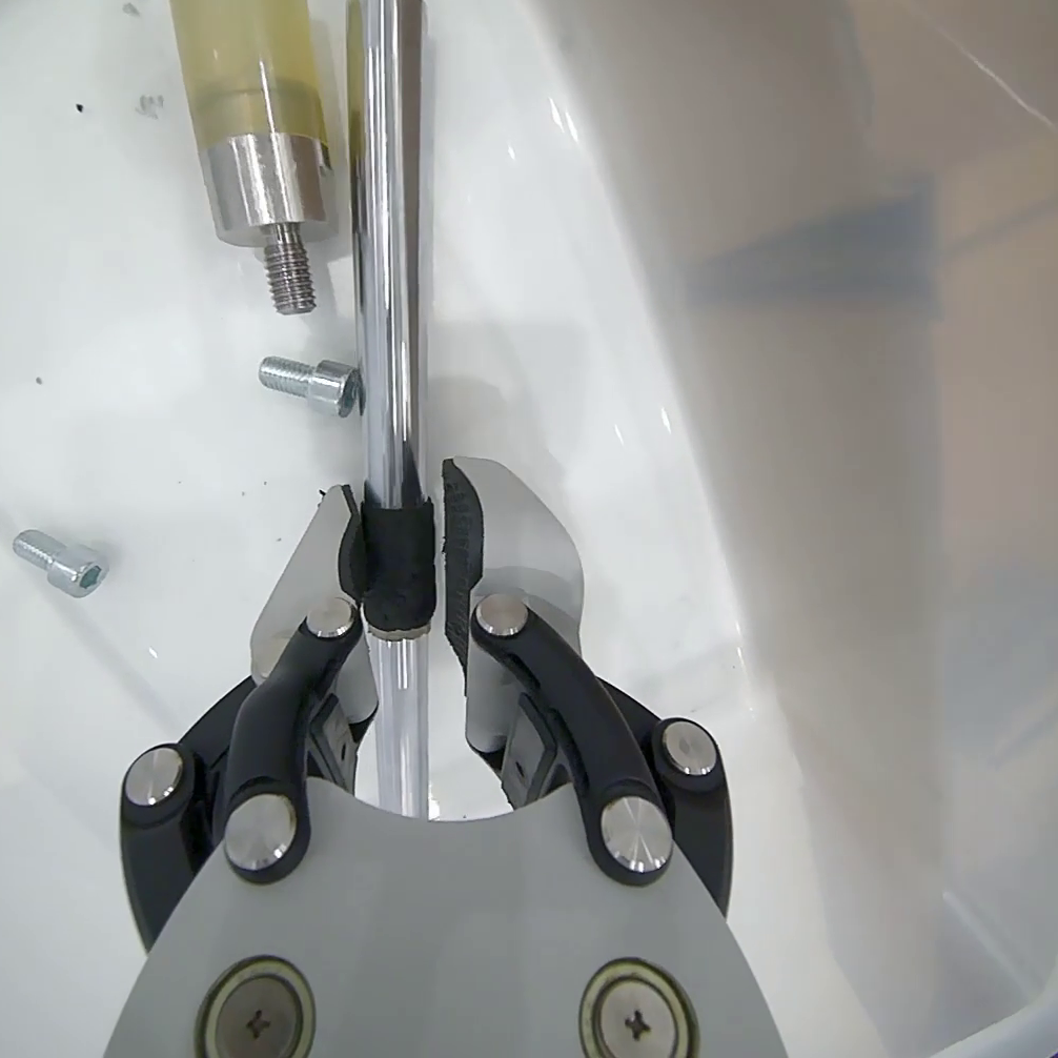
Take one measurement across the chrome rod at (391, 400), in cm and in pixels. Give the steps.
Actual span ≈ 1.4 cm
Edges: (361, 401), (425, 400)
Span in pixels = √((425 - 361)² + (401 - 400)²) = 64 px
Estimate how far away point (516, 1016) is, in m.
0.04
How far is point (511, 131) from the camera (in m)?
0.11
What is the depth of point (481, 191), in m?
0.11
